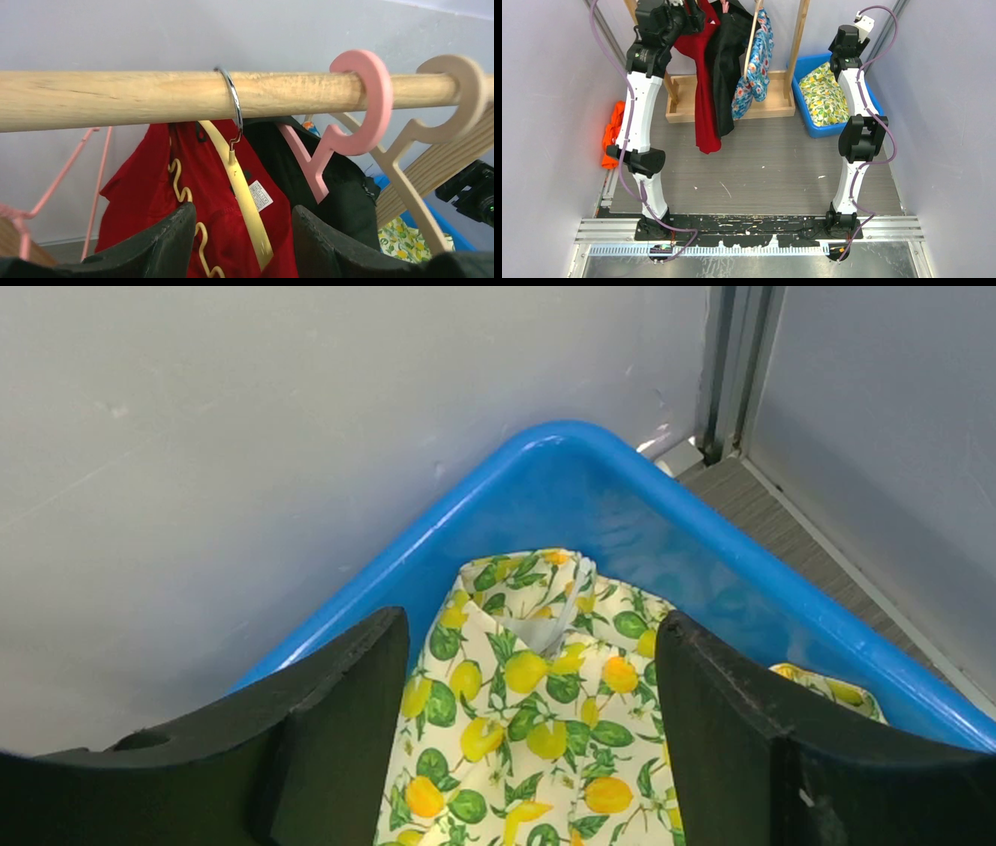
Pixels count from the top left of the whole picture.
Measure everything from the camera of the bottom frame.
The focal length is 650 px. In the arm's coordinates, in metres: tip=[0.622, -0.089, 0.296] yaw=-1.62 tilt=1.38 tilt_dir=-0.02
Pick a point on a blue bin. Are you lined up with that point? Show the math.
Blue bin: pixel (574, 478)
Spot straight below the gripper: (608, 775)
Offset right in the picture ≈ -0.007 m
Offset up in the picture ≈ 0.154 m
Picture right, in the arm's axes = (cos(yaw), sin(yaw)) = (cos(-1.62), sin(-1.62)) = (-0.049, -0.999)
Picture up, in the arm's axes = (-sin(yaw), cos(yaw)) = (0.999, -0.049)
Move = offset right × picture right + offset up × picture up = -0.007 × (-0.049, -0.999) + 0.154 × (0.999, -0.049) = (0.154, -0.001) m
Target = tip + move = (0.622, -0.089) + (0.154, -0.001) = (0.776, -0.090) m
Length of the move = √(0.154² + (-0.001)²) = 0.154 m
Lined up (within 0.02 m)? 0.154 ≥ 0.02, so no
